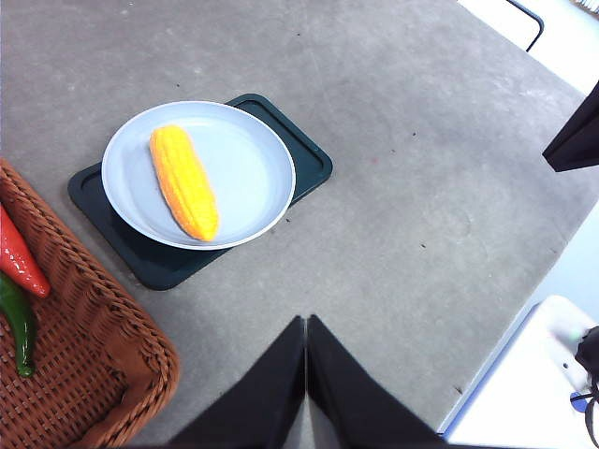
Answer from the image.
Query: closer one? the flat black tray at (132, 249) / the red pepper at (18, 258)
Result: The red pepper
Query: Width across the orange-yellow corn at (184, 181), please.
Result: Around 5 centimeters
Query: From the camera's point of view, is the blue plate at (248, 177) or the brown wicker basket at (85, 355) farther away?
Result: The blue plate
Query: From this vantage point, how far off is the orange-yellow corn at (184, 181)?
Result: Around 44 centimeters
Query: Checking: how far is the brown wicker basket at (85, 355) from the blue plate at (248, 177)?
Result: Around 25 centimeters
